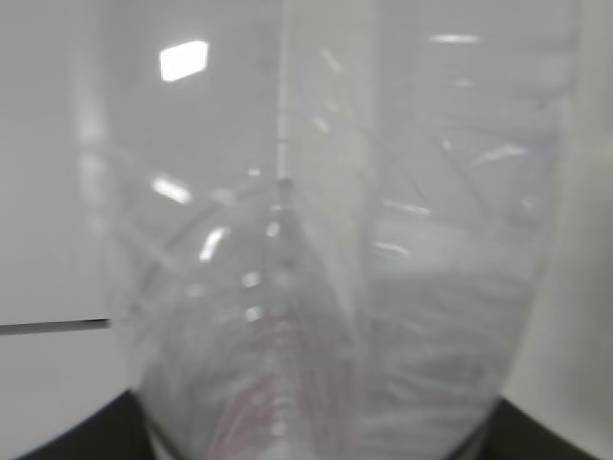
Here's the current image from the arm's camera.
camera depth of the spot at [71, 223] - 343 mm.
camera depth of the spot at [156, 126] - 320 mm.
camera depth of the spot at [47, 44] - 300 mm.
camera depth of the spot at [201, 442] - 96 mm.
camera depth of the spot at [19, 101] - 320 mm.
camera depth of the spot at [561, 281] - 213 mm.
